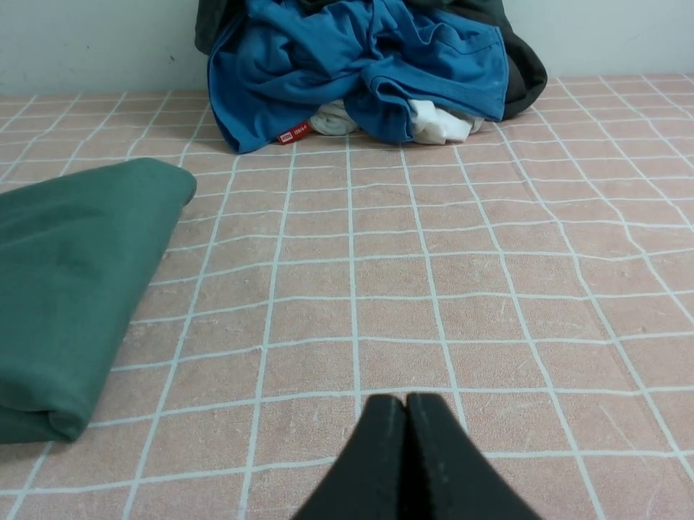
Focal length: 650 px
1. Give me the range from the camera to the point at (x=103, y=330). Answer in centimetres. Return JSON.
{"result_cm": 34.4}
2. Which of the point at (x=214, y=257) or the point at (x=388, y=148) is the shorter distance from the camera? Return JSON.
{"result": "point at (x=214, y=257)"}
3. Is it the point at (x=684, y=256) or the point at (x=1, y=303) that's closer to the camera? Return JSON.
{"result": "point at (x=1, y=303)"}
